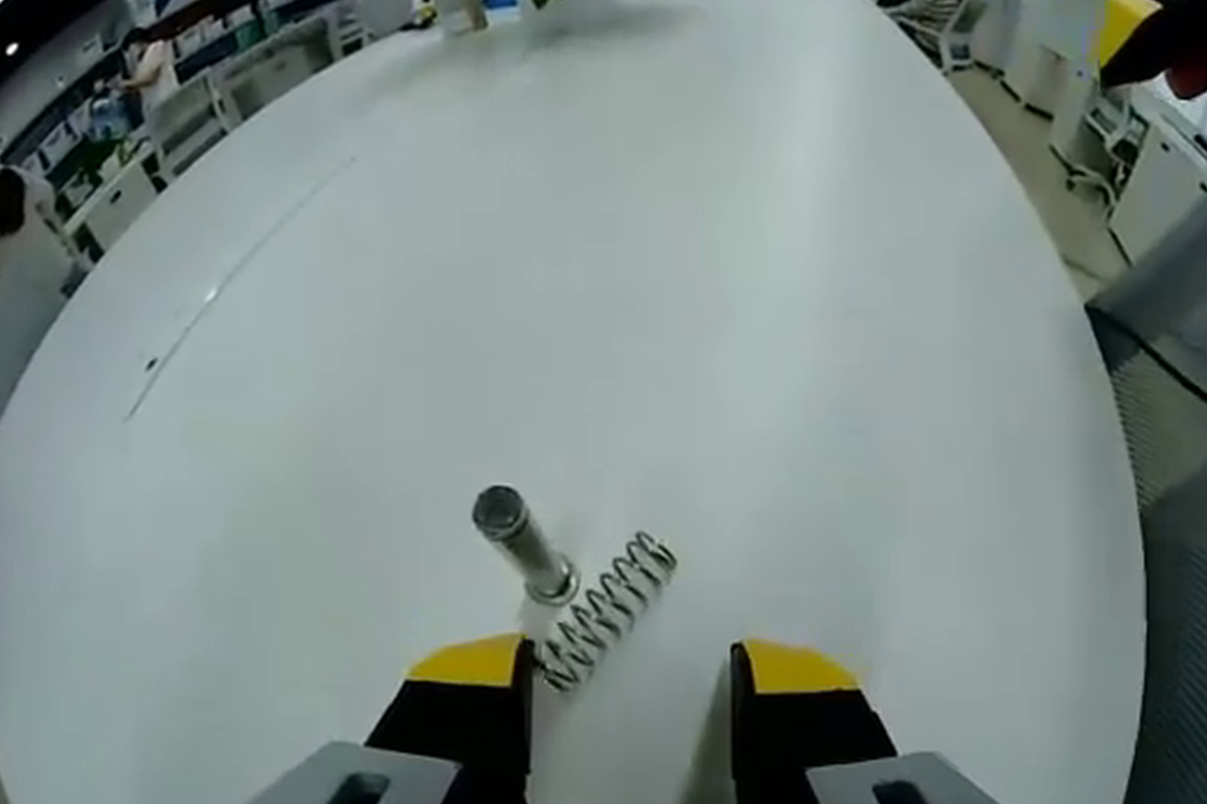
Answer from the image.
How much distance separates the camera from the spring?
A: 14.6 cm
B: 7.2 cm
A
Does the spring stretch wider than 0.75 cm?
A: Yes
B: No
A
